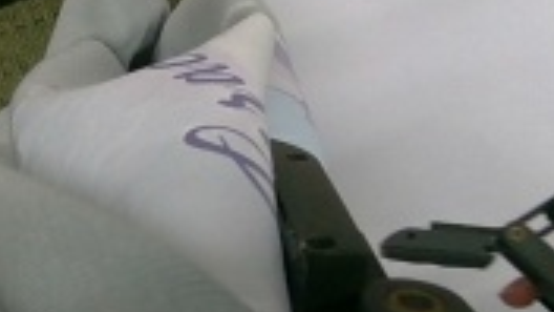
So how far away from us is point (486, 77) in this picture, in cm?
45.5 cm
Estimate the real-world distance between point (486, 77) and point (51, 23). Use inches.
11.0 in
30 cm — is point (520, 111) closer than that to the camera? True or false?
false
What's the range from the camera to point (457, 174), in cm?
44.6 cm
